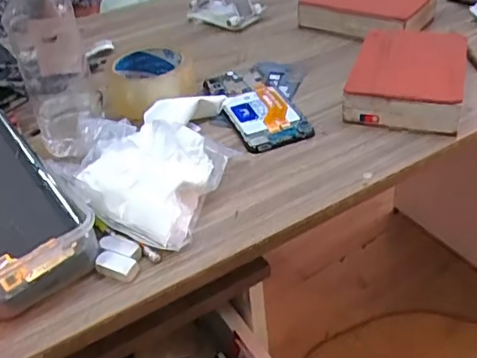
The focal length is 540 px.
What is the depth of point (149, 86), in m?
0.605
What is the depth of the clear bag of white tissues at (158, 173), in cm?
48.2
